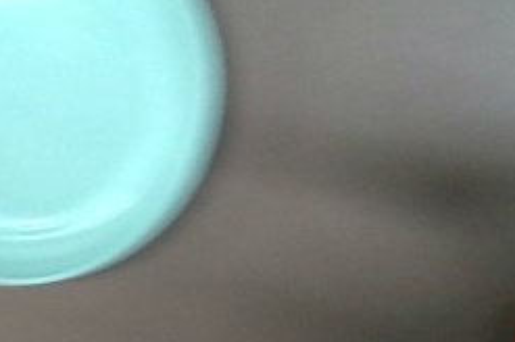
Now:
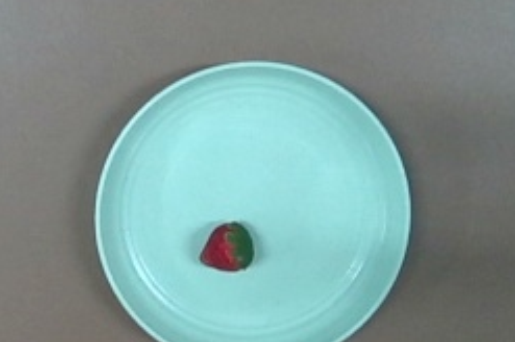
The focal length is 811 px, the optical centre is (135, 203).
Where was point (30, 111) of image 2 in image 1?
out of view
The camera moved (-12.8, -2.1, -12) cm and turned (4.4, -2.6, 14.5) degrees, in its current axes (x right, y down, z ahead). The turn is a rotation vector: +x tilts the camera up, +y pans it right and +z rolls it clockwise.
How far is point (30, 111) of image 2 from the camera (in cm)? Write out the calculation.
In image 1: out of view, so can't triangulate
Depth by eye ≈ 53.2 cm
